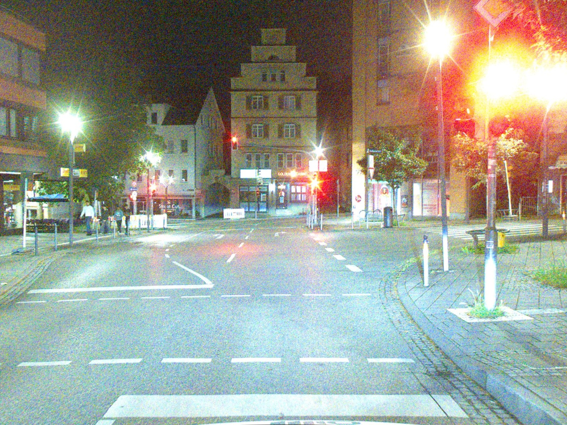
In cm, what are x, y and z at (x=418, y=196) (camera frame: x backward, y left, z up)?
(-4688, -1106, 127)

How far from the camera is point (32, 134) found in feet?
100

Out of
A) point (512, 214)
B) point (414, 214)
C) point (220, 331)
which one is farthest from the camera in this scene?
point (414, 214)

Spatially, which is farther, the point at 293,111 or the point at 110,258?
the point at 293,111

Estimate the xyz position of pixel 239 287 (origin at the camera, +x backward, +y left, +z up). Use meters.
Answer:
(-10.98, 0.85, -1.36)

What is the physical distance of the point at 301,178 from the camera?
63.1 meters

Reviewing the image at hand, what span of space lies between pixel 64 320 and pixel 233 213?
52.9m

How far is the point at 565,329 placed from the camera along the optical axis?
6806mm

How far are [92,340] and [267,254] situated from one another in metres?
12.2

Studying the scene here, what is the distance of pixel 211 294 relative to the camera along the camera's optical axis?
10222mm

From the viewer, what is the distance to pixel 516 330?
22.4 feet

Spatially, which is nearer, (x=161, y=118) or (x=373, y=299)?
(x=373, y=299)

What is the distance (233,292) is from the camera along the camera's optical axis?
33.8 ft

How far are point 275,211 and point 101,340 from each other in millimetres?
56761

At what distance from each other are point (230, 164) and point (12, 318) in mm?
66079

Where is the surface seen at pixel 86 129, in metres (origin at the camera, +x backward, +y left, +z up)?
(-34.60, 11.87, 4.78)

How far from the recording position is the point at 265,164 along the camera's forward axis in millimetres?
63587

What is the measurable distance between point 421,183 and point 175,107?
34.4 metres

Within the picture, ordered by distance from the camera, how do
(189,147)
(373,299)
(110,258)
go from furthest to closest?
1. (189,147)
2. (110,258)
3. (373,299)

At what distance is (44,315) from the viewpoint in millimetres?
8596

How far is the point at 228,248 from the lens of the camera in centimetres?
2188

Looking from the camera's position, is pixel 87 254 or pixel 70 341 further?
pixel 87 254

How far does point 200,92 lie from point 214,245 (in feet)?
146
